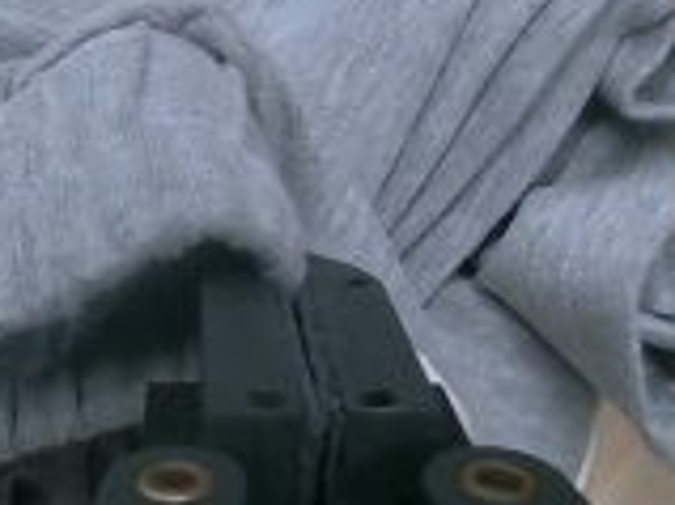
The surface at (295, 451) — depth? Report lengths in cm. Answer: 7.9 cm.
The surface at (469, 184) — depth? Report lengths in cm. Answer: 18.1 cm.
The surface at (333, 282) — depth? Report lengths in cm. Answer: 10.8 cm.
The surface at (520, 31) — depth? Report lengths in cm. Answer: 18.5 cm.
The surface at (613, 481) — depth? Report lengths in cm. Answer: 18.4 cm.
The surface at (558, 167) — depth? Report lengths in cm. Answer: 18.8 cm.
